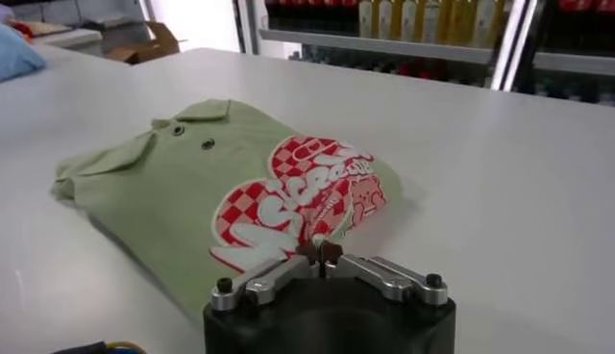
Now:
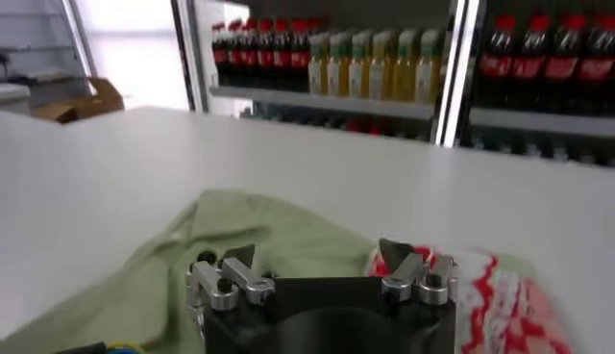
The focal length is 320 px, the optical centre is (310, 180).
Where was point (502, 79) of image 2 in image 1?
[579, 14]
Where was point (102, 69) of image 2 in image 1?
[159, 14]
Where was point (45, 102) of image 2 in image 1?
[112, 46]
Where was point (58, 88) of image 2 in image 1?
[121, 32]
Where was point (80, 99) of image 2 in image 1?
[141, 43]
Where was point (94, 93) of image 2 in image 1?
[153, 38]
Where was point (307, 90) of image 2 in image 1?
[357, 32]
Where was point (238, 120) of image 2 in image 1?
[287, 63]
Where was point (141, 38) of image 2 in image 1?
out of view
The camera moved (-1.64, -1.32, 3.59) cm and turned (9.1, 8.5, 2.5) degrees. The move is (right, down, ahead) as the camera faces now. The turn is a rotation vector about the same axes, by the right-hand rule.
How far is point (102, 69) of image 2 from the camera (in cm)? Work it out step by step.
Same point in image 1: (159, 14)
Lens distortion: small
Without the rotation = (159, 14) rotated by (-9.1, -8.5, -2.5) degrees = (103, 71)
Parallax in y = 71 - 69 = 2 px, too small to triangulate
Depth by eye ≈ 261.1 cm
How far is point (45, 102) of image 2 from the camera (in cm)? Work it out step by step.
Same point in image 1: (112, 46)
Lens distortion: small
Without the rotation = (112, 46) rotated by (-9.1, -8.5, -2.5) degrees = (47, 101)
Parallax in x = 47 - 45 = 2 px, too small to triangulate
Depth by eye ≈ 253.5 cm
